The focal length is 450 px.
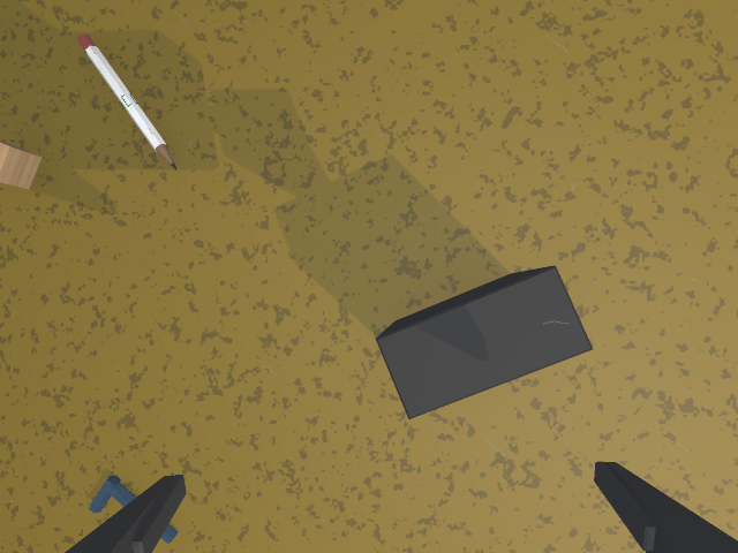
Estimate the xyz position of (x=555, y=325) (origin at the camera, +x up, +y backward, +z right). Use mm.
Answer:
(-16, -149, 61)

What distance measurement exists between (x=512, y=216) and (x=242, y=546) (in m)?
0.234

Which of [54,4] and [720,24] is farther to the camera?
[54,4]

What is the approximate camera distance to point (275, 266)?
0.254 metres

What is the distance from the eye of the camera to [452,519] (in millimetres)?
237

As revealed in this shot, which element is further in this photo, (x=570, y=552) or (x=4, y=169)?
(x=4, y=169)

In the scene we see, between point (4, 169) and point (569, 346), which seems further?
point (4, 169)

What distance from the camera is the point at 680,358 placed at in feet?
0.734

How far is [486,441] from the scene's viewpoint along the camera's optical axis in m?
0.235

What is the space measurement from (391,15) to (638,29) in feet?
0.418

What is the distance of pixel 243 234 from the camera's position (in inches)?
10.10

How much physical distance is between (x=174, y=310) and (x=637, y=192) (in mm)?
258

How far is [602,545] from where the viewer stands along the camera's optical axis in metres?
0.226

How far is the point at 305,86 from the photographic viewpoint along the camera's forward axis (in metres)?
0.254

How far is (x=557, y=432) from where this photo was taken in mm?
231

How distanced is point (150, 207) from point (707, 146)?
30.0 cm

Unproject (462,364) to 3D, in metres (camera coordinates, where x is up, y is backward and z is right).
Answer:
(-0.030, -0.153, 0.032)

